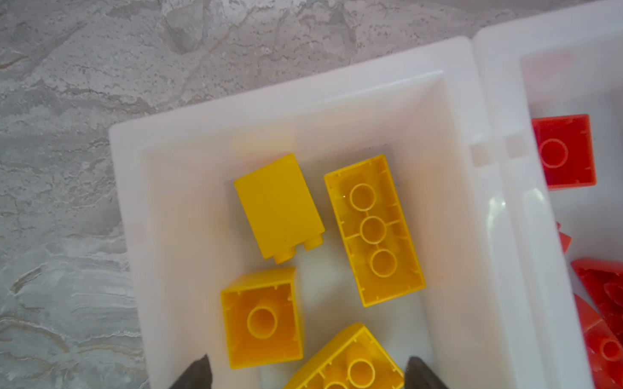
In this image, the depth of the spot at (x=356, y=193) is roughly 14.6 centimeters.
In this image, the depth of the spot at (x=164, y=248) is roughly 9.6 centimeters.
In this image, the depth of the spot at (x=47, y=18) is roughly 19.1 centimeters.
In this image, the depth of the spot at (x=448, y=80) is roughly 9.0 centimeters.
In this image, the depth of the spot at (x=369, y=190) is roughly 14.4 centimeters.
